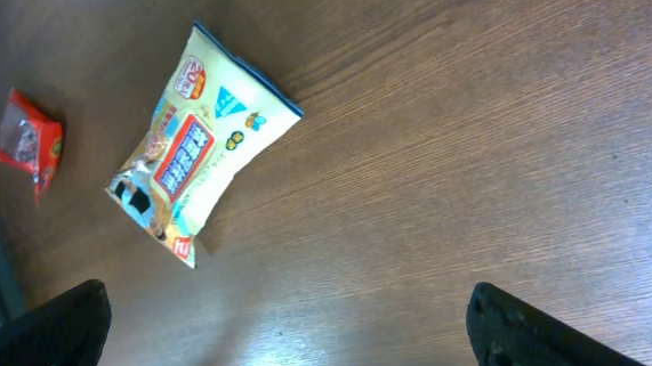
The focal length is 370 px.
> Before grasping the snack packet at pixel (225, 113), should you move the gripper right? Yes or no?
No.
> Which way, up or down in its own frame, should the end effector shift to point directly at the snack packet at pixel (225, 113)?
Down.
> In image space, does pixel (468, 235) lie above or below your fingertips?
Above.
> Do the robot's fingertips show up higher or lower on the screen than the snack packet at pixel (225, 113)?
Lower.
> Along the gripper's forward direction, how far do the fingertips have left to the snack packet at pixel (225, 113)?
9.9 inches.
